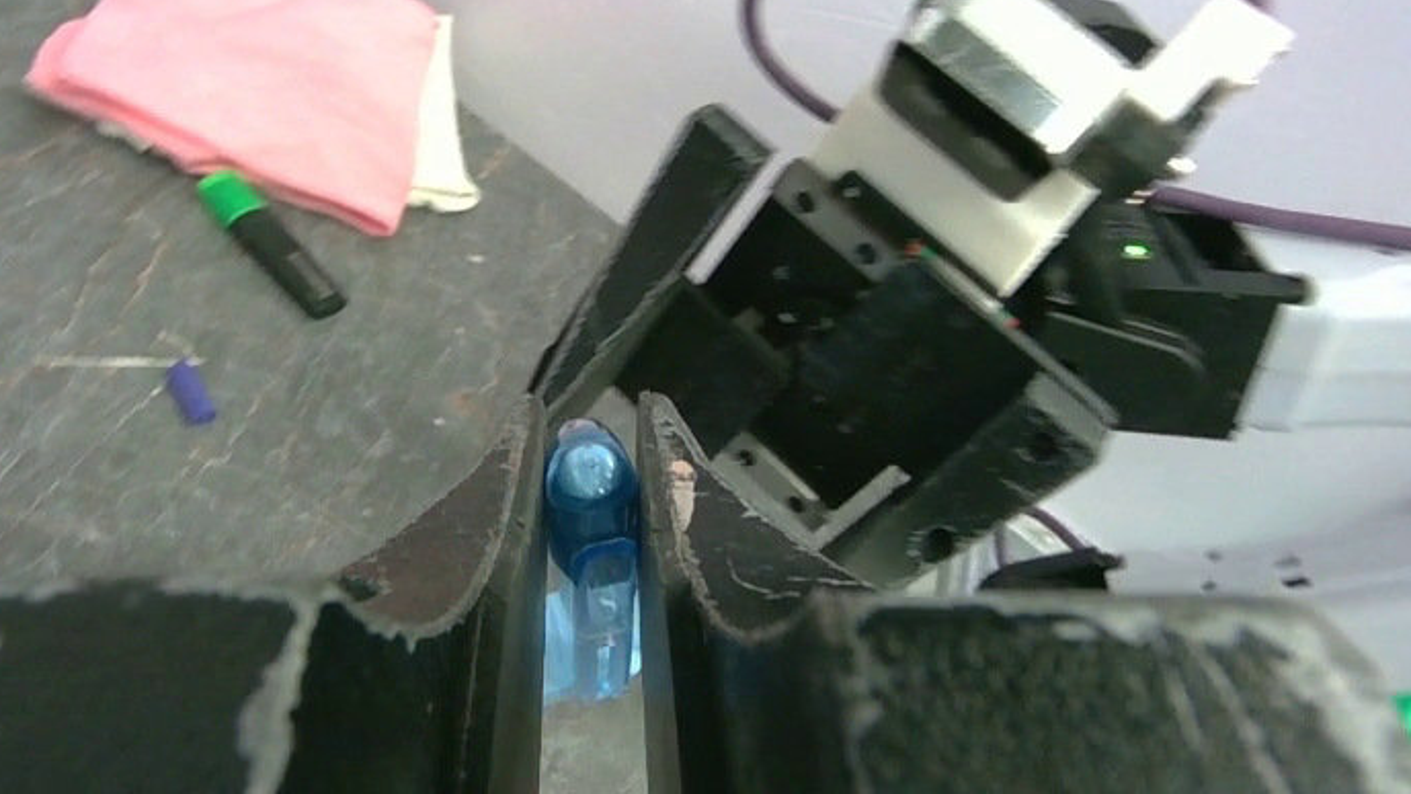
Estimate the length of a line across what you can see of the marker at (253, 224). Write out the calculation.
Real size ~ 10.9 cm
Opposite edges: (207, 174), (334, 313)
Size in the image = sqrt((334 - 207)**2 + (313 - 174)**2) = 188 px
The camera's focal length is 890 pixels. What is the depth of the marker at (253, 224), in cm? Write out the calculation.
Distance from the camera = focal length * real size / size in the image = 890 * 10.9 / 188 = 51.6 cm
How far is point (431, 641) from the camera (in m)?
0.04
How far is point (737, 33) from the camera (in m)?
0.64
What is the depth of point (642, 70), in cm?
68.3
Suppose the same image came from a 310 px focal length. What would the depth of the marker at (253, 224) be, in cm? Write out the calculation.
Distance from the camera = focal length * real size / size in the image = 310 * 10.9 / 188 = 18.0 cm
